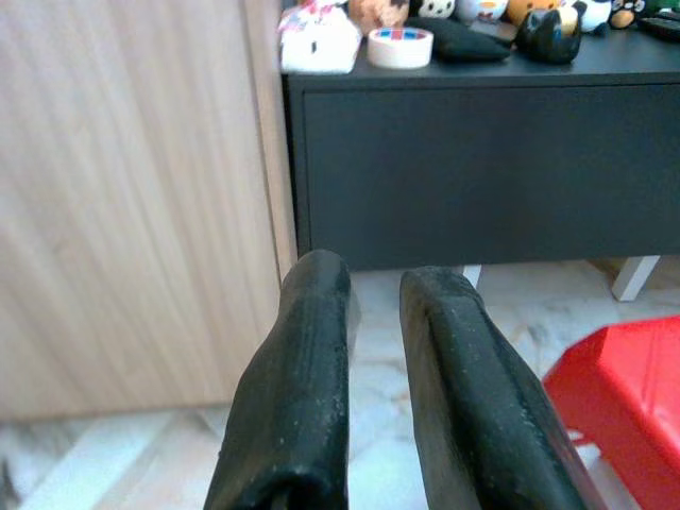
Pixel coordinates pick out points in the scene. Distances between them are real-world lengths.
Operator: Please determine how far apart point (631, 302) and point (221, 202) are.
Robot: I get 99.3 centimetres.
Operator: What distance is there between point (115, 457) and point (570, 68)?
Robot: 93.6 centimetres or so.
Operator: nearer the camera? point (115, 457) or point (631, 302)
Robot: Looks like point (115, 457).
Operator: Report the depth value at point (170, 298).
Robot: It's about 54.0 centimetres away.
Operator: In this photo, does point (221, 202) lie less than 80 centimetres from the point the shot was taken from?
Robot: yes
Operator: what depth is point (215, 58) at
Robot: Depth: 36.9 centimetres.
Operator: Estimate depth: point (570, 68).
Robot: Roughly 60.6 centimetres from the viewpoint.
